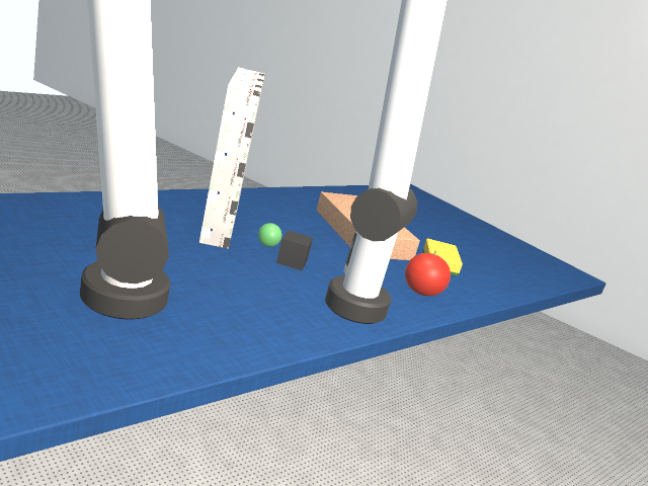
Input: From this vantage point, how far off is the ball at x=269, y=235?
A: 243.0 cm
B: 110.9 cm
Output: B: 110.9 cm
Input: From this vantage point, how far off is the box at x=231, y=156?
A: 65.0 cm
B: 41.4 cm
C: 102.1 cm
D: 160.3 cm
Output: C: 102.1 cm
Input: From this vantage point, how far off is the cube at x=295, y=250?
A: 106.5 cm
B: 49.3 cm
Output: A: 106.5 cm
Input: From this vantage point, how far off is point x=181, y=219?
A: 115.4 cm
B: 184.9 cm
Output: A: 115.4 cm
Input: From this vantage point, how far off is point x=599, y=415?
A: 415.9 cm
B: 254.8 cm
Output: B: 254.8 cm
